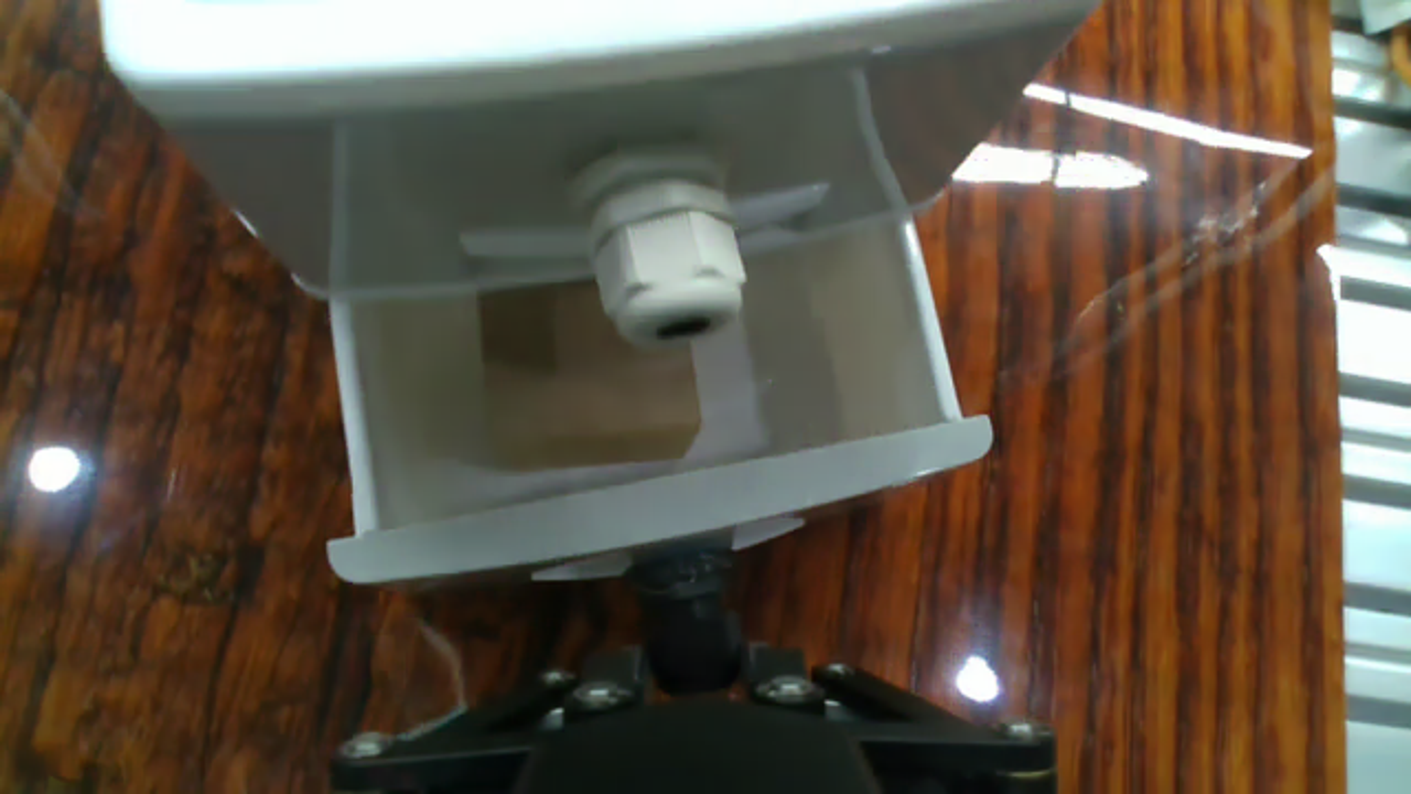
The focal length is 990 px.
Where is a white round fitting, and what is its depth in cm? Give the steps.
Position in the image: (669, 265)
Endpoints: (648, 185), (687, 341)
Apparent size = √((687 − 648)² + (341 − 185)²) = 161 px
True size ≈ 3.2 cm
Distance from the camera = focal length × true size / apparent size = 990 × 3.2 / 161 = 19.7 cm
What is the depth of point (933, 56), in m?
0.200
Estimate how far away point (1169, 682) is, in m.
0.347
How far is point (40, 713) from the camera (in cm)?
30.7
